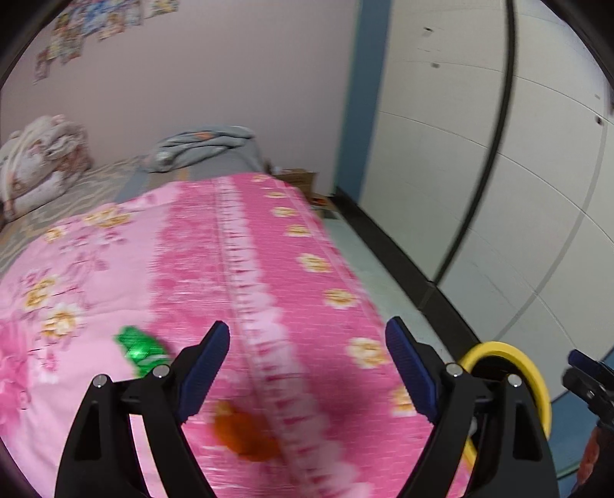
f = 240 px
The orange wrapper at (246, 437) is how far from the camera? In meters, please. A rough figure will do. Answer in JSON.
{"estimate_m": 0.16}

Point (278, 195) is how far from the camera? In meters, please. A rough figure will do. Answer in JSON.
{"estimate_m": 0.57}

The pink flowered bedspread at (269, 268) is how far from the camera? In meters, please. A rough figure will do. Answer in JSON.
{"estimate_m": 0.36}

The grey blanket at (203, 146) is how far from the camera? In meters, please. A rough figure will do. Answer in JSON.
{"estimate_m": 0.93}

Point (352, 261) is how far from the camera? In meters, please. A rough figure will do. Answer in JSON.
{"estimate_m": 1.35}

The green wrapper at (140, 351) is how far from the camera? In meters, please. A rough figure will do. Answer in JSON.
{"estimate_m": 0.18}

